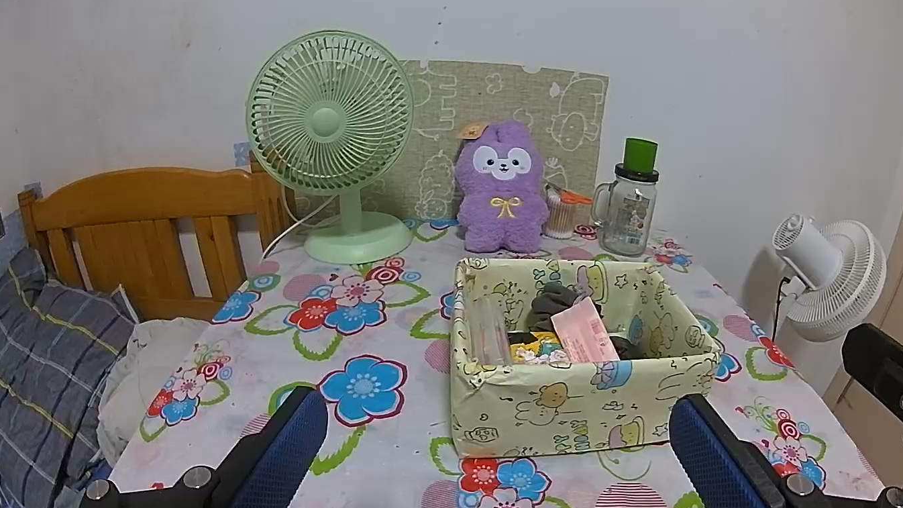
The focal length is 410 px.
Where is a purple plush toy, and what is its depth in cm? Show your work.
Pixel: (502, 190)
Opposite edges: (461, 192), (543, 185)
Size in the image = √((543 − 461)² + (192 − 185)²) = 82 px
Actual size ≈ 12.9 cm
Distance = focal length × actual size ÷ size in the image = 410 × 12.9 ÷ 82 = 64.5 cm
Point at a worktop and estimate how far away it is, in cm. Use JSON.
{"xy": [371, 482], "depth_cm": 26.8}
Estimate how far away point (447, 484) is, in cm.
27.4
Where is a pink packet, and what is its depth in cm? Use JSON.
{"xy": [586, 337], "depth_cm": 33.5}
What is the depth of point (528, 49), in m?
0.624
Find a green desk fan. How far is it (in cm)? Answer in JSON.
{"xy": [331, 139], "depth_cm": 44.8}
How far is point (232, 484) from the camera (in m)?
0.061
